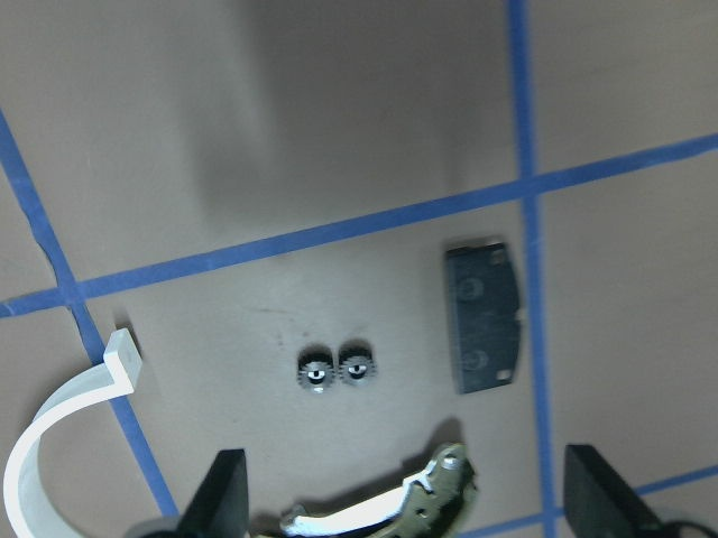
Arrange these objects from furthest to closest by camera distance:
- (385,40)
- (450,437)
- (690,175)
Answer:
(450,437), (690,175), (385,40)

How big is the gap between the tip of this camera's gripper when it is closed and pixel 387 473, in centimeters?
18.7

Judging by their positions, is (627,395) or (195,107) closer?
(195,107)

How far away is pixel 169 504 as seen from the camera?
1.048 feet

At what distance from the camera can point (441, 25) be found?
0.240m

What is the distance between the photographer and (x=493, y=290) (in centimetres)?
28.4

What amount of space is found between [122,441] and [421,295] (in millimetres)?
190

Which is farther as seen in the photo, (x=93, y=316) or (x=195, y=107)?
(x=93, y=316)

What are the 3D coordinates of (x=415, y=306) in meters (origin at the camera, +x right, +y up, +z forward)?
(0.030, -0.020, 0.292)

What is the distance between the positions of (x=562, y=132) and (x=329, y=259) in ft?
0.448

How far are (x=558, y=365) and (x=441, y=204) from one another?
0.429 ft

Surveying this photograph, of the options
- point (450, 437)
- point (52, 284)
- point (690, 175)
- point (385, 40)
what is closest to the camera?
point (385, 40)

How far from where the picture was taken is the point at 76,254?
0.257 metres

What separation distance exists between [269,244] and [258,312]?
39mm

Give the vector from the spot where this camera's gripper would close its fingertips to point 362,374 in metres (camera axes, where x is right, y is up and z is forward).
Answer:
(-0.012, -0.001, 0.135)

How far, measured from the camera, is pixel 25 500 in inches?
11.29

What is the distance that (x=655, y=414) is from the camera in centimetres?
34.4

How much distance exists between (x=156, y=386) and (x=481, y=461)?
20.7cm

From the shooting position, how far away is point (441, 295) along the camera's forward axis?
0.291 metres

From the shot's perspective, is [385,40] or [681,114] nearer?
[385,40]

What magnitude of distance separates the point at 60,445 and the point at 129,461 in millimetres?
39

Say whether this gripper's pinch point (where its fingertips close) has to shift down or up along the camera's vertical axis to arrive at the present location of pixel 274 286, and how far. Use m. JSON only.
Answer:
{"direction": "up", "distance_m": 0.049}

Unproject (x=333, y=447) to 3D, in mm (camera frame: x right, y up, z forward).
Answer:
(-17, -109, 320)

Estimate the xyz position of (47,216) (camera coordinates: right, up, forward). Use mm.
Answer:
(-150, 26, 249)

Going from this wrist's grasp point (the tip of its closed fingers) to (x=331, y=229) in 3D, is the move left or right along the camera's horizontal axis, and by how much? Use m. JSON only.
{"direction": "left", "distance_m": 0.028}

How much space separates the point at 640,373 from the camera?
0.330 meters

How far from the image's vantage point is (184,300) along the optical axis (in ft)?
0.896
